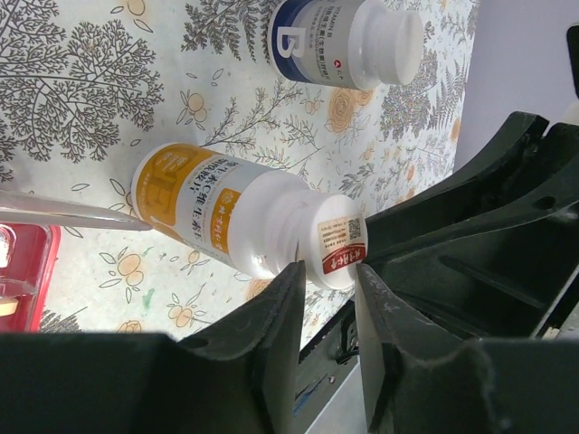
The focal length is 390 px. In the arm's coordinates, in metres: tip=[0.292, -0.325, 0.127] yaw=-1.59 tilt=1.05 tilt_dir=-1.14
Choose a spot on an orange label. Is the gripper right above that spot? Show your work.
Orange label: pixel (229, 194)
Where the gripper would land: (328, 270)
Error right in the image ≈ -0.003 m
Error up in the image ≈ 0.022 m
Image right, in the arm's axes = (cos(yaw), sin(yaw)) = (cos(-1.59), sin(-1.59)) = (-0.019, -1.000)
Image up, in the arm's axes = (-sin(yaw), cos(yaw)) = (1.000, -0.019)
Move = error right · image right + error up · image up = -0.003 · (-0.019, -1.000) + 0.022 · (1.000, -0.019) = (0.022, 0.003) m
Goal = tip + move = (0.292, -0.325) + (0.022, 0.003) = (0.314, -0.322) m
Distance to move = √(0.022² + 0.003²) = 0.022 m
Lined up (within 0.02 m)? 0.022 ≥ 0.02, so no
